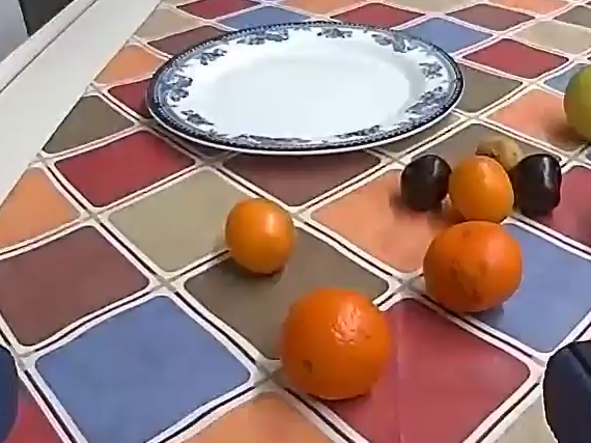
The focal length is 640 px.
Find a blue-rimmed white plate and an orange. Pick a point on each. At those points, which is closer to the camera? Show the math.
Blue-rimmed white plate: at (297, 84), depth ≈ 45.6 cm
Orange: at (337, 337), depth ≈ 21.0 cm
Compare the depths: 21.0 < 45.6
Closer: orange
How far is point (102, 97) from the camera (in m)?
0.467
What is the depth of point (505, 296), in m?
0.244
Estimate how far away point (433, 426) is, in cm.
21.0
